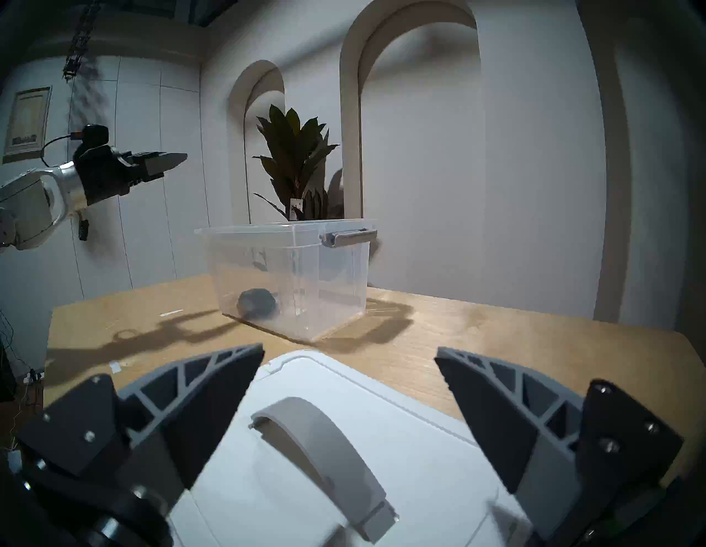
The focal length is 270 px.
### Give me the range from the camera to the spot at [284, 377]. Tell me briefly.
274 mm from the camera.

### depth of the spot at [439, 144] relative to the spot at [522, 40], how much more
Tell me briefly.
495 mm behind.

### If I'm looking through this camera, how far away is the spot at [165, 80]? Tell me briefly.
Roughly 2059 mm from the viewpoint.

### Quick one: depth of the black mouse seen at [256, 302]? Tell me briefly.
Approximately 407 mm.

